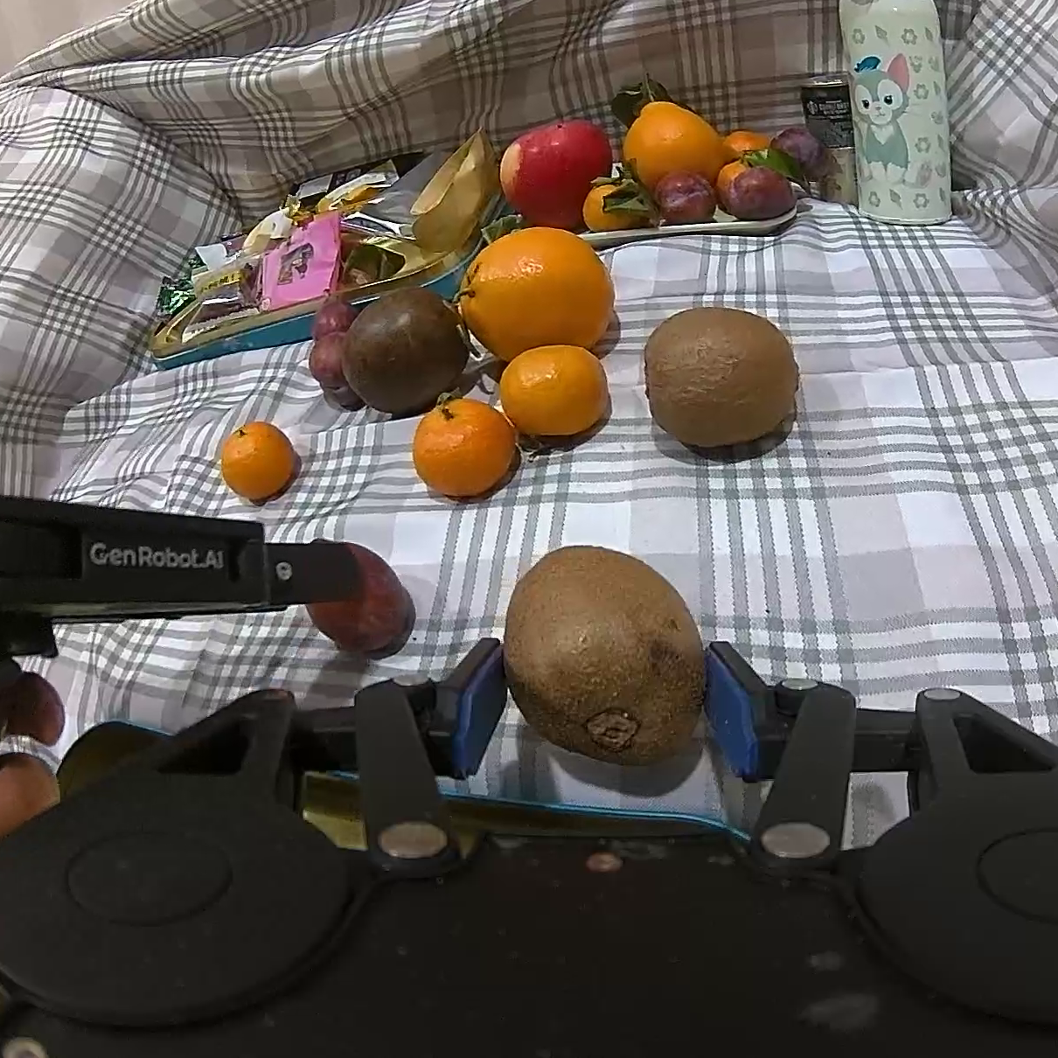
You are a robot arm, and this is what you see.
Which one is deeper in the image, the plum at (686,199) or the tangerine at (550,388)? plum
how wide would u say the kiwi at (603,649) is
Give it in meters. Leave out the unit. 0.042
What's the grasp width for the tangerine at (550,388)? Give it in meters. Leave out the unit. 0.045
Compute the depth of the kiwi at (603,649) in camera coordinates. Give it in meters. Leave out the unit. 0.127
